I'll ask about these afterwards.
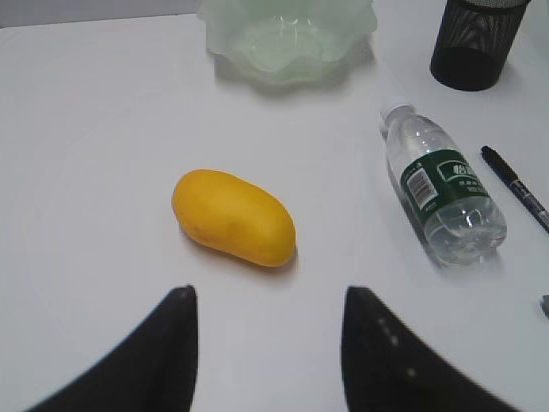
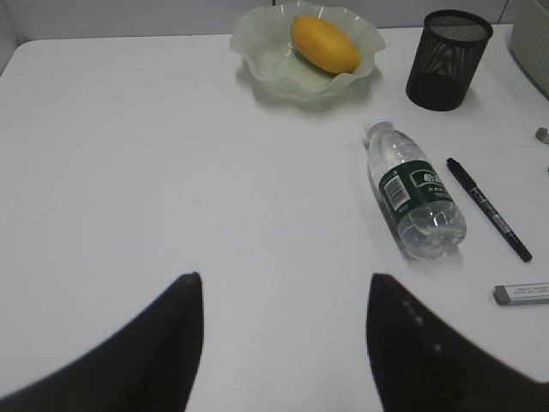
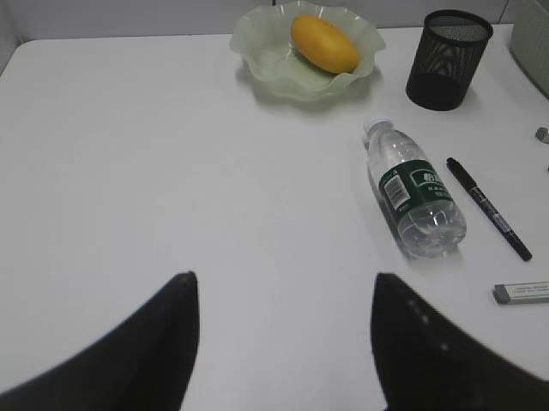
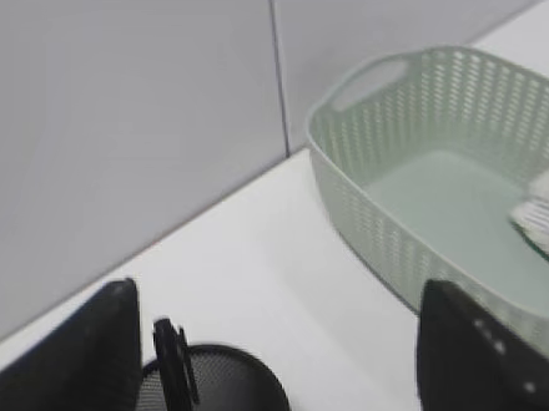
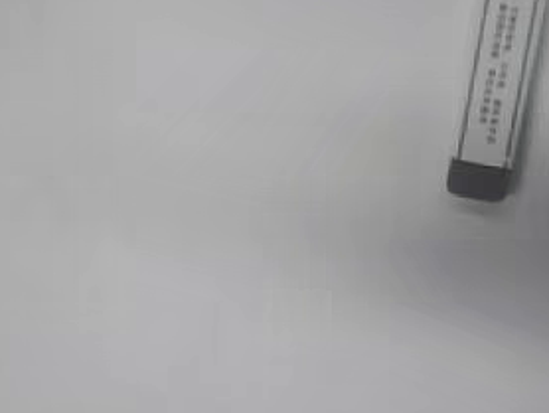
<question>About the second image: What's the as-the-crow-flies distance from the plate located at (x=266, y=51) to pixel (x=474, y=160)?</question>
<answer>Approximately 12.9 inches.</answer>
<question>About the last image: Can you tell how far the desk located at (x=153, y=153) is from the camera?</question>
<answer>The depth is 10.6 inches.</answer>
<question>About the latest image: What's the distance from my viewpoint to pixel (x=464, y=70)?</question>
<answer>The camera is 9.8 inches from pixel (x=464, y=70).</answer>
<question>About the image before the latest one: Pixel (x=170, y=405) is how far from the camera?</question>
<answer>It's about 10.9 inches away.</answer>
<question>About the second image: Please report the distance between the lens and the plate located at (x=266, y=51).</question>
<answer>Roughly 24.9 inches from the viewpoint.</answer>
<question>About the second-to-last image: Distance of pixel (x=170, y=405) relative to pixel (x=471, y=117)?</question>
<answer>Best guess: 12.1 inches.</answer>
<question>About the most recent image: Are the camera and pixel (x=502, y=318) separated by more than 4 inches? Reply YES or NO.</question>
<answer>YES</answer>
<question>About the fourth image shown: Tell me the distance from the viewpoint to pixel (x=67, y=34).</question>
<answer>12.8 inches, roughly.</answer>
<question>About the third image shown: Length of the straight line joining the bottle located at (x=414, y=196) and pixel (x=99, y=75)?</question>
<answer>Roughly 18.1 inches.</answer>
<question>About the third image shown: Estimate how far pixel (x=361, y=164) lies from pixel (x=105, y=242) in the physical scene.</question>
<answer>The distance is about 11.5 inches.</answer>
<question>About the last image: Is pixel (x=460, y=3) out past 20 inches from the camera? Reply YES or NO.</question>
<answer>NO</answer>
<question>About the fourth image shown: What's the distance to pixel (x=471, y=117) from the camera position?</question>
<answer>Somewhere near 18.2 inches.</answer>
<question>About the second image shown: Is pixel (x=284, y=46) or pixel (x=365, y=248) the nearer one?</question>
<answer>Pixel (x=365, y=248) is nearer.</answer>
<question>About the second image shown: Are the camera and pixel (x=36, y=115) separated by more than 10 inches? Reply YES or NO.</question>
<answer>YES</answer>
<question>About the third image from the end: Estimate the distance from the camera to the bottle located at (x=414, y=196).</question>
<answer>Close to 15.7 inches.</answer>
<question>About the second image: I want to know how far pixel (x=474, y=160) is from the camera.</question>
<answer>That's 20.0 inches.</answer>
